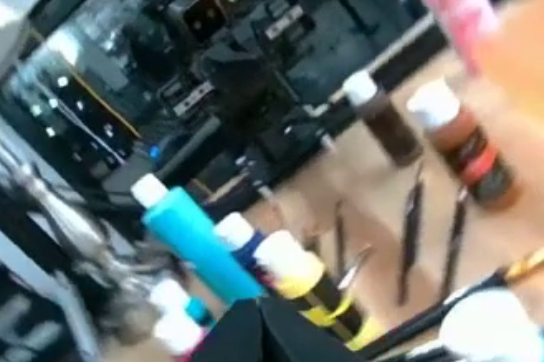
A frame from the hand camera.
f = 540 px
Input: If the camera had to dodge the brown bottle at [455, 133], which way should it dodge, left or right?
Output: Left
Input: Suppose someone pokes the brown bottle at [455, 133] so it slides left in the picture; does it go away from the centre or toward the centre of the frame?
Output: Toward the centre
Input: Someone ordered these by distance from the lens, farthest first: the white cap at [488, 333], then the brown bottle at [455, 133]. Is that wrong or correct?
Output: Wrong
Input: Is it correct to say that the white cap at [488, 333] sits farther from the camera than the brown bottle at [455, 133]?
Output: No
